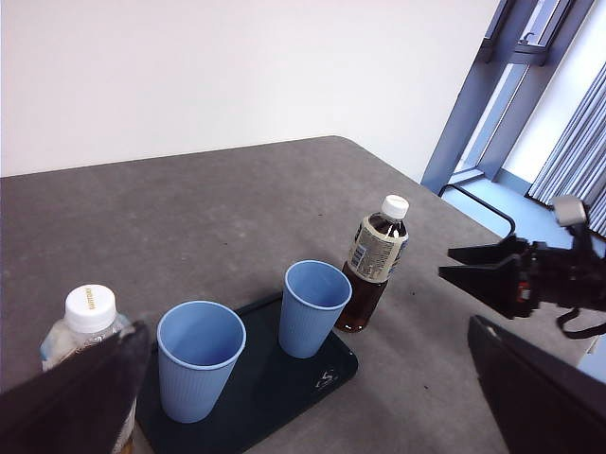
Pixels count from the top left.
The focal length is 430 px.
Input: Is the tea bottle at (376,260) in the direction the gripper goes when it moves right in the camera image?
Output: yes
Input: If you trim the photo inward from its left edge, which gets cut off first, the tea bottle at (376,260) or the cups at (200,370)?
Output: the cups
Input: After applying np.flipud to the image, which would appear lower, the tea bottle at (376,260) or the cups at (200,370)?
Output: the tea bottle
